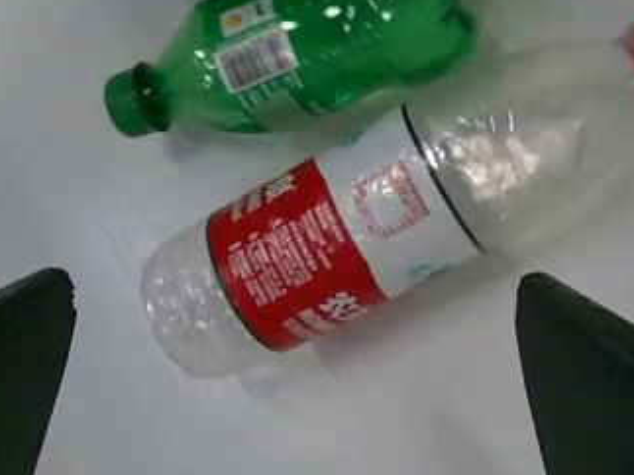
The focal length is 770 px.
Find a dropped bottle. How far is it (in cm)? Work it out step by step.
Position in the image: (454, 175)
Endpoints: (395, 110), (469, 258)
Apparent size = sqrt((469 - 395)**2 + (258 - 110)**2) = 165 px
Actual size ~ 5.9 cm
Depth = focal length * actual size / apparent size = 770 * 5.9 / 165 = 27.5 cm
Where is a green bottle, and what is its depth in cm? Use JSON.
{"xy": [289, 48], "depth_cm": 29.1}
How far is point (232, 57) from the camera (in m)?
0.297
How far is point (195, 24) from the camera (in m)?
0.307
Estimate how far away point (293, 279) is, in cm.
27.7
